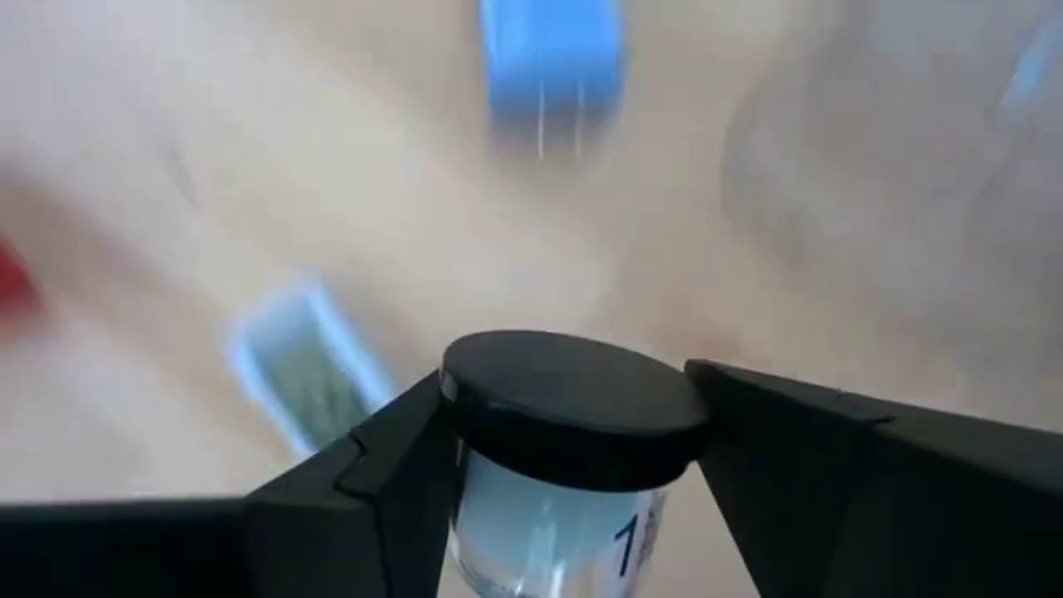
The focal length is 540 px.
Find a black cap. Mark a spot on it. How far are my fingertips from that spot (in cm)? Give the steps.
Where the fingertips would meet: at (581, 388), depth ≈ 10.9 cm
Black cap: at (577, 412), depth ≈ 7.6 cm
Forward = object depth - fingertip depth = 7.6 - 10.9 = -3.3 cm
Right of the fingertips ≈ -0.4 cm
Down from the fingertips ≈ -0.2 cm
Distance = √(forward² + right² + down²) = √((-3.3)² + (-0.4)² + (-0.2)²) = 3.3 cm
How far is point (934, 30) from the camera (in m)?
0.23
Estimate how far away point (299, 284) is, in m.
0.19
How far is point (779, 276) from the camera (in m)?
0.20
